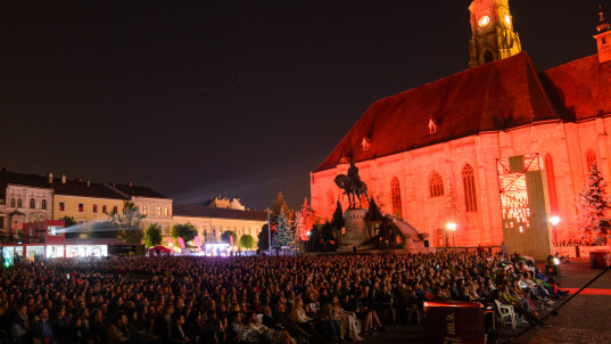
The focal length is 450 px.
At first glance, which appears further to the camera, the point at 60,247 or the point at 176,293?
the point at 60,247

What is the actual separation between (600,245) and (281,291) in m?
31.3

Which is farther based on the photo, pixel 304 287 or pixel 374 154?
pixel 374 154

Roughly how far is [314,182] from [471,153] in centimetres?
2041

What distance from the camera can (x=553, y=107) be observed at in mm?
45684

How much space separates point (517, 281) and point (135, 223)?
59.4m

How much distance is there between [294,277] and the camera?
594 inches

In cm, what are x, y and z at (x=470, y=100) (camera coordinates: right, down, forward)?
(1748, -758, 5128)

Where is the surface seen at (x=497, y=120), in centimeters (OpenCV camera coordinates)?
(1858, -500, 4698)

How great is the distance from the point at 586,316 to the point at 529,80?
3933 centimetres

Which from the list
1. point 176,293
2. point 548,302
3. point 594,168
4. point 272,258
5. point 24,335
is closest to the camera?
point 24,335

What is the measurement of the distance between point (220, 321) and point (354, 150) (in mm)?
52188

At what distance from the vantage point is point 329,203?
58.5 metres

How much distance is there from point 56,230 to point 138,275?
23939mm

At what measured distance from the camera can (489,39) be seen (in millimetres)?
59632

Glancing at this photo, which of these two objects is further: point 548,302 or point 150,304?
point 548,302

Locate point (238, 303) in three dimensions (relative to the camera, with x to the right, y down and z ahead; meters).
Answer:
(-1.48, 2.88, 9.55)

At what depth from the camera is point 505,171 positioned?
43.8m

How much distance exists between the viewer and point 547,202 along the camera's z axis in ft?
136

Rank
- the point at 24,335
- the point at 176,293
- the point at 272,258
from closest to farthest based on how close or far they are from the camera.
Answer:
the point at 24,335 < the point at 176,293 < the point at 272,258

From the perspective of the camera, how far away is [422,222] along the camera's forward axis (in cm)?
4999

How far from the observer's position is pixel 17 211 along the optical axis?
185 feet

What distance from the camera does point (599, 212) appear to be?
126ft
